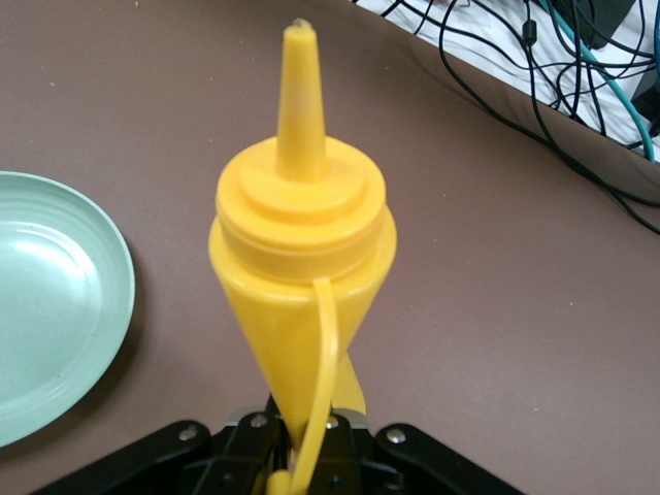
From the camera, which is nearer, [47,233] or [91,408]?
[91,408]

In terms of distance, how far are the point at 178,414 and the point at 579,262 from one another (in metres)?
0.41

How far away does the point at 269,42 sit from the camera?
1.399 feet

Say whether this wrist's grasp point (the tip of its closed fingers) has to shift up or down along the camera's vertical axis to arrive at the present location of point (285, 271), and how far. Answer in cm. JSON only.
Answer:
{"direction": "up", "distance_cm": 5.4}

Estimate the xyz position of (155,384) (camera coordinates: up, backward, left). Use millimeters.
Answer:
(-103, -301, 135)

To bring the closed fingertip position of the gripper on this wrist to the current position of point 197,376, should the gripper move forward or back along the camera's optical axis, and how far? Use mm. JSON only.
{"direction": "forward", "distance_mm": 146}

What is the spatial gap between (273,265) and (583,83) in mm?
580

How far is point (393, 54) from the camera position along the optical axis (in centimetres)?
46.0

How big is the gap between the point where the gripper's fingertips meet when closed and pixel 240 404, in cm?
17.0

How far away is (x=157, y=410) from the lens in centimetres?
29.6

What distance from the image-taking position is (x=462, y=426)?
0.34 meters

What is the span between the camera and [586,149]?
0.48 metres

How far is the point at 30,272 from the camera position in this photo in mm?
302

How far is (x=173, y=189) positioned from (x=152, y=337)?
12.9cm

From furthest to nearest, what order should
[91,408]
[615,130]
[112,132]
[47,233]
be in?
[615,130]
[112,132]
[47,233]
[91,408]

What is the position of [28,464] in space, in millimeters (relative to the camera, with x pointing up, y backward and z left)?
(-146, -269, 206)

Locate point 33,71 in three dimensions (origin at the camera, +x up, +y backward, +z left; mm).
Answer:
(161, -358, 271)

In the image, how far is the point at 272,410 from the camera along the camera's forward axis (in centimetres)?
12.7

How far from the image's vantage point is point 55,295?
0.30m

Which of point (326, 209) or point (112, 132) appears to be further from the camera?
point (112, 132)

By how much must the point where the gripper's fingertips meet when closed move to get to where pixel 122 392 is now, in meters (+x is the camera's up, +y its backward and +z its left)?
(-0.047, -0.131, 0.146)

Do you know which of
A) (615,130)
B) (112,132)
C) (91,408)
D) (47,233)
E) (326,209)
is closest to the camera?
(326,209)

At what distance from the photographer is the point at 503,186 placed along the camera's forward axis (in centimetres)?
43.4

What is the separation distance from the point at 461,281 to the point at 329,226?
0.32 metres

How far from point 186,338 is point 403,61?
1.243ft

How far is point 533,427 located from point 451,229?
0.20 m
